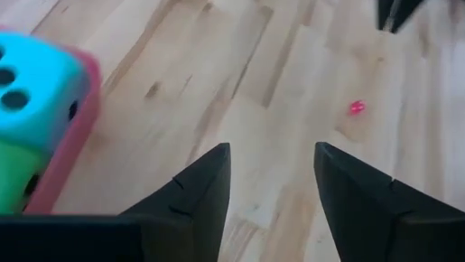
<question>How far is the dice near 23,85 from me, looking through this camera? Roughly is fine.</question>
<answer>8 in</answer>
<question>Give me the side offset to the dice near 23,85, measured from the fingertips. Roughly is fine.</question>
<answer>7 in to the left</answer>
